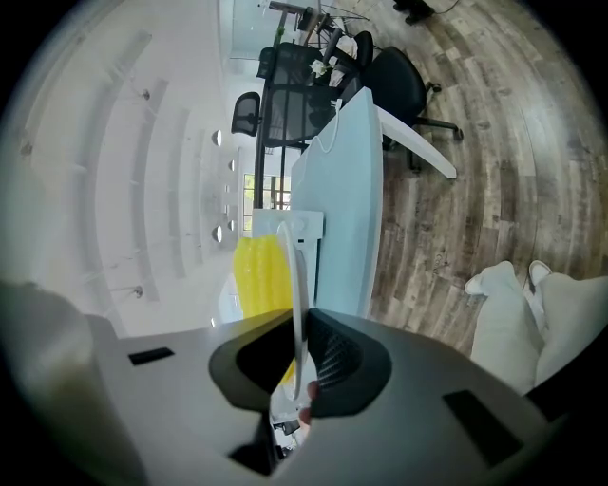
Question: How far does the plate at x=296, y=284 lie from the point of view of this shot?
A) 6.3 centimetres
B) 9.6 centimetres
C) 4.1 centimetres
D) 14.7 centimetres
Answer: B

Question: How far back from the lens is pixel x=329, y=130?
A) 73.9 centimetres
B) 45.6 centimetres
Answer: B

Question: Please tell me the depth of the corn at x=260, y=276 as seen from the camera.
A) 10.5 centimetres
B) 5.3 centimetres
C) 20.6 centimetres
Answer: A

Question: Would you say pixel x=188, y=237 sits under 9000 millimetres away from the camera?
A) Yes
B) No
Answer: A

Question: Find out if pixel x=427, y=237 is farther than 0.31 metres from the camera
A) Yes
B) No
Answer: A

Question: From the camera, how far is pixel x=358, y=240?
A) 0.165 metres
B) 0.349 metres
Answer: B

